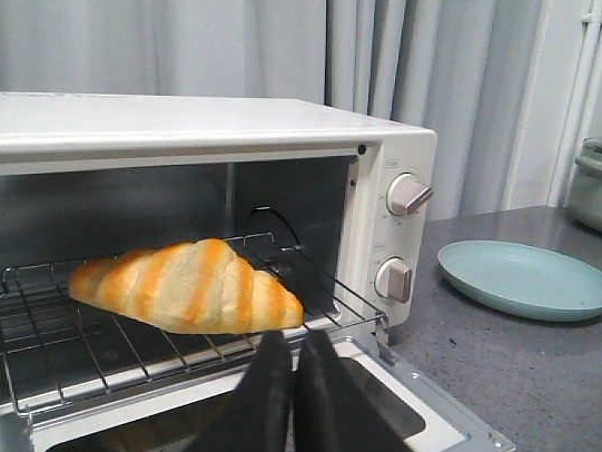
Query: camera to the golden-orange striped croissant-shaped bread near [187, 285] distance pls
Give it in mm. Use a full sentence.
Result: By my estimate, the golden-orange striped croissant-shaped bread near [187, 285] is 345 mm from the camera.
Query: So which is further, pixel [561, 356] or pixel [35, 413]? Use a full sentence.
Result: Between pixel [561, 356] and pixel [35, 413], the more distant from the lens is pixel [561, 356].
Query: camera distance: pixel [516, 432] less than pixel [324, 366]?
Result: Nope
Query: Can you tell how far pixel [284, 239] is from the camera (mm)? Tell me briefly.
Result: Pixel [284, 239] has a depth from the camera of 535 mm.
Query: Please report the distance between the lens and pixel [331, 207]. Give it in mm. Tell me briefly.
Result: Along the camera's viewing axis, pixel [331, 207] is 472 mm out.
